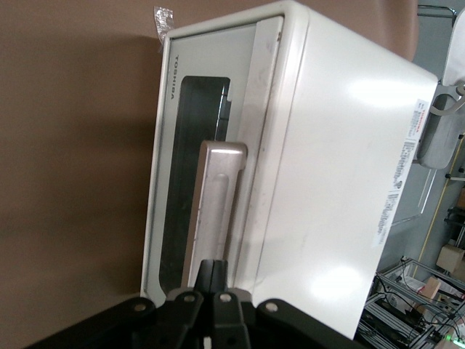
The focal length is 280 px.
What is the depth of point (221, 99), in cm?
20.5
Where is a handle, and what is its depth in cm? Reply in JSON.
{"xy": [221, 159], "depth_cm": 16.6}
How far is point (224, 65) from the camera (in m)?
0.202
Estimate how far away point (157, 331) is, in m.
0.081
